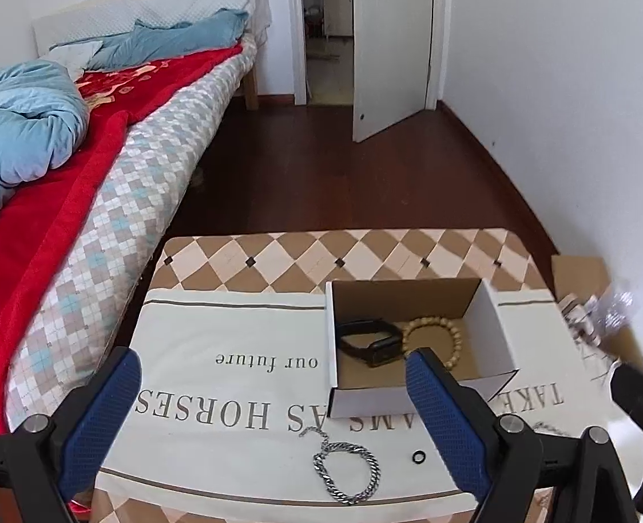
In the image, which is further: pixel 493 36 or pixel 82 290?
pixel 493 36

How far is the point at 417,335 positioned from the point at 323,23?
4768 mm

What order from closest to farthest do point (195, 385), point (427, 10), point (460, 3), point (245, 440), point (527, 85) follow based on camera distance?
point (245, 440)
point (195, 385)
point (527, 85)
point (460, 3)
point (427, 10)

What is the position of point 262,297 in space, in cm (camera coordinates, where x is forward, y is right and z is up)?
(43.0, -7.3, -4.4)

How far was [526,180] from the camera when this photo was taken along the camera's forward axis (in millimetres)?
1252

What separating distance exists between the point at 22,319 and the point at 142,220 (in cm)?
27.7

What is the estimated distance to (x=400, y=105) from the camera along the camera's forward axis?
1856 mm

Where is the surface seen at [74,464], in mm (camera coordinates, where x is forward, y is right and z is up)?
(55, -54, -48)

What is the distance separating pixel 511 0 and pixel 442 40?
80.2 cm

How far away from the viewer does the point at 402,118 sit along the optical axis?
6.407 feet

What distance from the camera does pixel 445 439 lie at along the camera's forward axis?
0.08 m

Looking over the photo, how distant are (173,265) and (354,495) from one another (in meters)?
0.37

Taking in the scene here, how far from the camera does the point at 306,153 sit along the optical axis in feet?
5.30

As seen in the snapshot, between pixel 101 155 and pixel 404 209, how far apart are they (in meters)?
1.06

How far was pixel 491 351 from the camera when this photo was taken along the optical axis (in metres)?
0.34

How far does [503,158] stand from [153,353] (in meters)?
1.60

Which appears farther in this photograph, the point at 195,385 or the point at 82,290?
the point at 82,290

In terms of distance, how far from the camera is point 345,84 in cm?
245.9

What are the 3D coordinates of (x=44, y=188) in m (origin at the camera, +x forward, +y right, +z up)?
(0.521, -0.538, 0.143)

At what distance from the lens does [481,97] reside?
1.53 m

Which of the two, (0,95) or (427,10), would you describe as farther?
(427,10)

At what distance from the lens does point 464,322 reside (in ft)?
1.33

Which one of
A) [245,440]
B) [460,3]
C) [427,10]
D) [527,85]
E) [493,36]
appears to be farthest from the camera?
[427,10]
